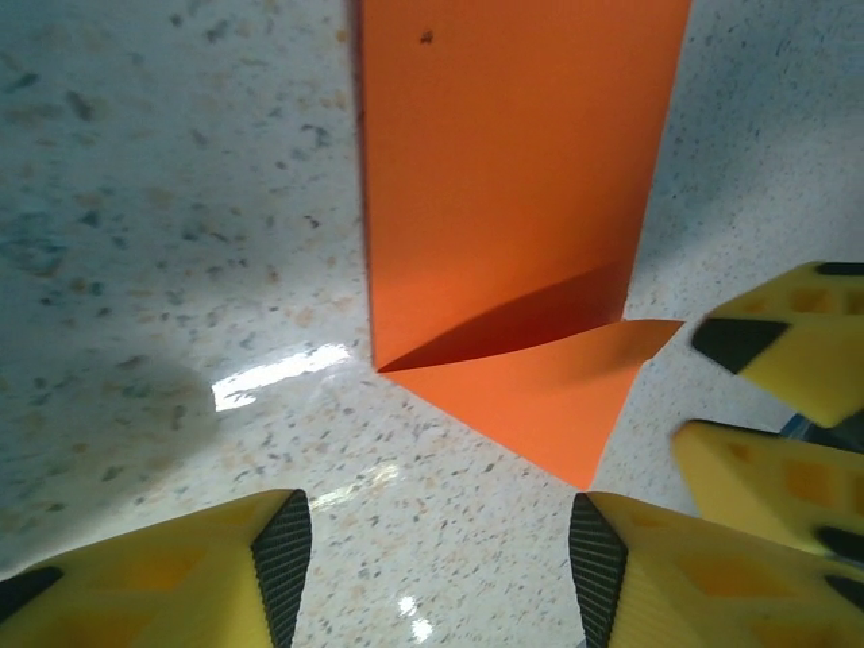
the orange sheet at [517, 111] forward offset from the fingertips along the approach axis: 6.5 cm
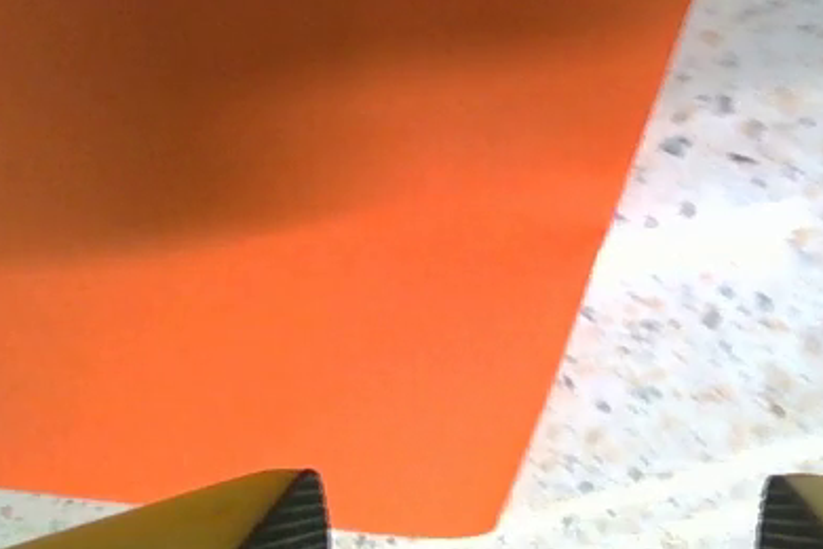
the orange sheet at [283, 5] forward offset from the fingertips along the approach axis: 4.6 cm
